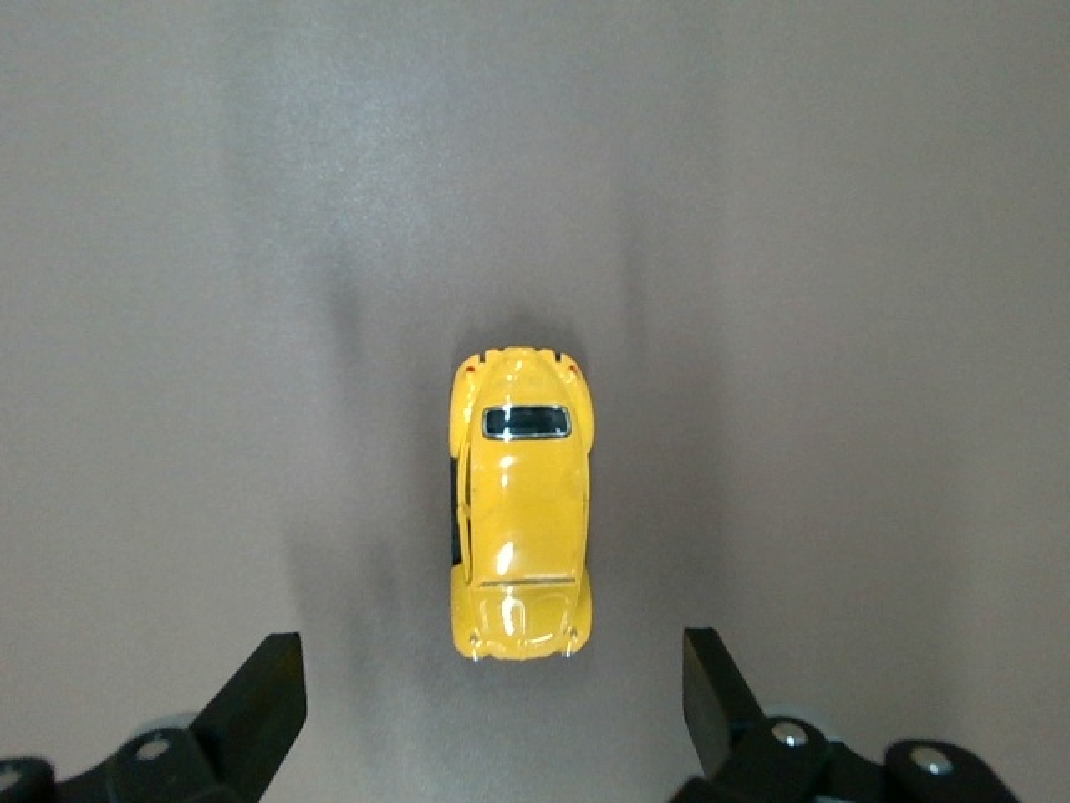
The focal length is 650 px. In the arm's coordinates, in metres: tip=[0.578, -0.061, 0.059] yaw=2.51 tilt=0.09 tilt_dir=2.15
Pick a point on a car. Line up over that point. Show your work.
Car: pixel (520, 502)
Spot straight below the gripper: (492, 578)
Offset right in the image ≈ 0.009 m
Offset up in the image ≈ 0.024 m
Image right, in the arm's axes = (cos(yaw), sin(yaw)) = (cos(2.51), sin(2.51)) = (-0.807, 0.590)
Image up, in the arm's axes = (-sin(yaw), cos(yaw)) = (-0.590, -0.807)
Move = offset right × image right + offset up × image up = 0.009 × (-0.807, 0.590) + 0.024 × (-0.590, -0.807) = (-0.021, -0.014) m
Goal = tip + move = (0.578, -0.061) + (-0.021, -0.014) = (0.557, -0.075) m
Length of the move = √((-0.021)² + (-0.014)²) = 0.025 m
Lined up to begin with (within 0.02 m)? 0.025 ≥ 0.02, so no
